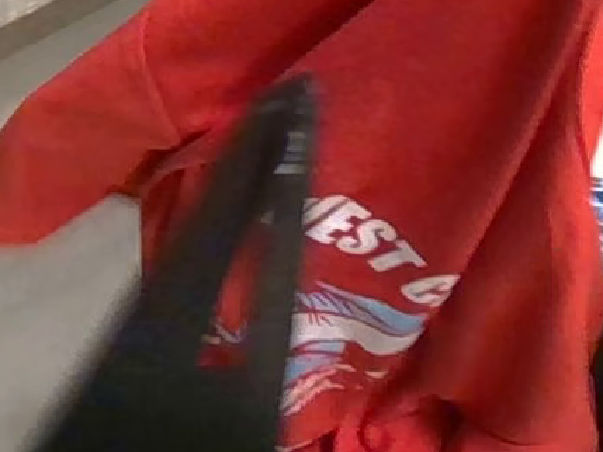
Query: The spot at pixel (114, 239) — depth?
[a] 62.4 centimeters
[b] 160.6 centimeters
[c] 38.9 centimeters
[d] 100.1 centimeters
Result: d
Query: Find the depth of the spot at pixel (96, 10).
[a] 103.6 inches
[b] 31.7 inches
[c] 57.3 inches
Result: b
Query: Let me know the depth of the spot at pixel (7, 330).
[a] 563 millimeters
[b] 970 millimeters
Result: b
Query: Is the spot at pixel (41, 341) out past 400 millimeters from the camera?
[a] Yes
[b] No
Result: a
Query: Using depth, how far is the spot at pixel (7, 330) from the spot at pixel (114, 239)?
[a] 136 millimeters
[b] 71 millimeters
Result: a
